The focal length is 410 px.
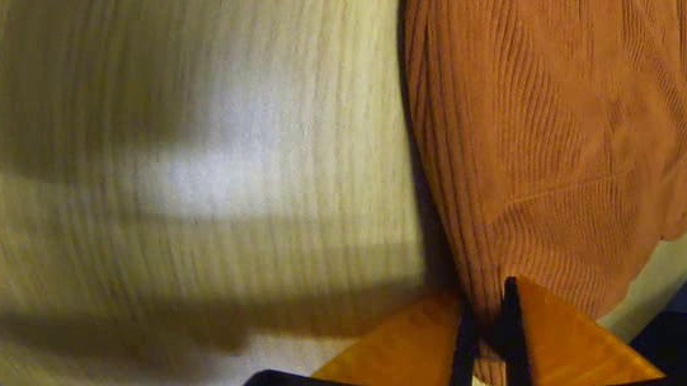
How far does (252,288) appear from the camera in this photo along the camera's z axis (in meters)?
0.107

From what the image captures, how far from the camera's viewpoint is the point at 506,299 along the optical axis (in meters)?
0.124

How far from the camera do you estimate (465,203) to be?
0.122 metres

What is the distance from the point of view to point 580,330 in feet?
0.303

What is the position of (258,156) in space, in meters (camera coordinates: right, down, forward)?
(-0.021, -0.009, 0.100)

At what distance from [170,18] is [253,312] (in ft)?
0.279

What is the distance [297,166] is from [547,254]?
0.116m

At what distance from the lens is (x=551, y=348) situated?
8.7 cm

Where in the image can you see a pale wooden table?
(165, 34)

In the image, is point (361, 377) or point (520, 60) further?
point (520, 60)

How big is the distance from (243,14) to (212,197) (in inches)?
1.93

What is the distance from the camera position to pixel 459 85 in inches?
4.39

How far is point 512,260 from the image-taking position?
14.6 centimetres

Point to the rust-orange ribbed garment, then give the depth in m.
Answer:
(572, 34), 0.144 m

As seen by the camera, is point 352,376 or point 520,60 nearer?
point 352,376

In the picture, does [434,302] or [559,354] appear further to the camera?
[434,302]

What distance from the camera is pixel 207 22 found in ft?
0.277

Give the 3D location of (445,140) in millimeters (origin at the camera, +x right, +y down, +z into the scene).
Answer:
(30, -18, 117)
